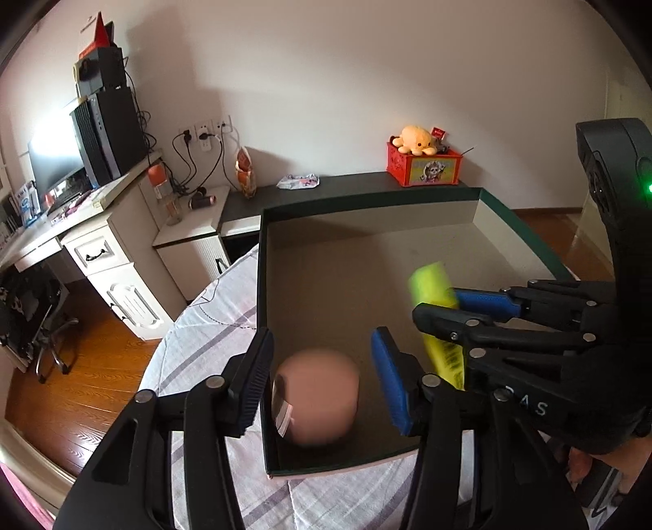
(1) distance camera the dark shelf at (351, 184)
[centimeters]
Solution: Estimated at 110.3 centimeters.
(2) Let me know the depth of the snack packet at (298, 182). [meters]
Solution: 1.109 meters, roughly.
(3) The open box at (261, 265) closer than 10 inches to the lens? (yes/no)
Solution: Yes.
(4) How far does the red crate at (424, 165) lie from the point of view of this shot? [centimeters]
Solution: Around 99.7 centimeters.
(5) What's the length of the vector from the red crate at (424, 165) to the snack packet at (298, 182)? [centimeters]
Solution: Approximately 58.7 centimeters.
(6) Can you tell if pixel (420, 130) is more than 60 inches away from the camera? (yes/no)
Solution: No.
